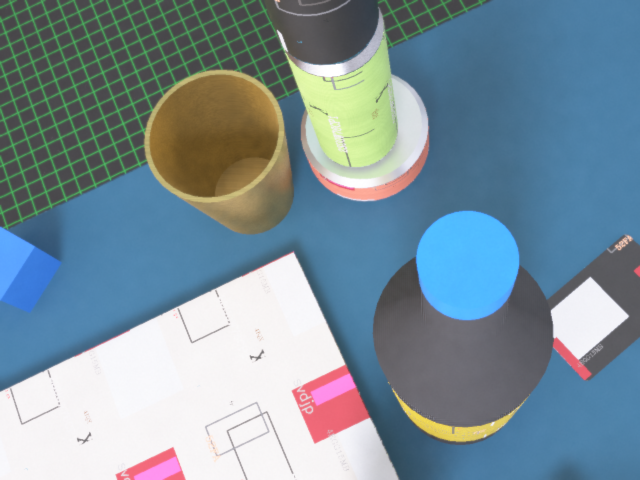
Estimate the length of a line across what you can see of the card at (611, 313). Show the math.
Actual size: about 5.3 cm
Edges: (577, 274), (634, 340)
Size in pixels = sqrt((634 - 577)^2 + (340 - 274)^2) = 87 px
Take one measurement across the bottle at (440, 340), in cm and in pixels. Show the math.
Actual size: about 7.4 cm
Edges: (384, 371), (539, 287)
Size in pixels = sqrt((539 - 384)^2 + (371 - 287)^2) = 176 px
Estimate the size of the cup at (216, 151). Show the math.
Actual size: about 10.2 cm
Edges: (204, 72), (228, 227)
Size in pixels = sqrt((228 - 204)^2 + (227 - 72)^2) = 157 px
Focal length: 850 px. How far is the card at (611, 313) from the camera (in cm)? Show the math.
Distance from the camera = focal length * actual size / size in pixels = 850 * 5.3 / 87 = 51.8 cm
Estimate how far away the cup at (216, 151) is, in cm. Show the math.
Distance from the camera = focal length * actual size / size in pixels = 850 * 10.2 / 157 = 55.2 cm
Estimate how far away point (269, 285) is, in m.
0.56
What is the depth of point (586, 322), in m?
0.53
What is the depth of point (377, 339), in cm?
35.9
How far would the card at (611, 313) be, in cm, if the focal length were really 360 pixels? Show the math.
Distance from the camera = focal length * actual size / size in pixels = 360 * 5.3 / 87 = 21.9 cm
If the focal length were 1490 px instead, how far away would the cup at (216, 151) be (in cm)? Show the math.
Distance from the camera = focal length * actual size / size in pixels = 1490 * 10.2 / 157 = 96.8 cm
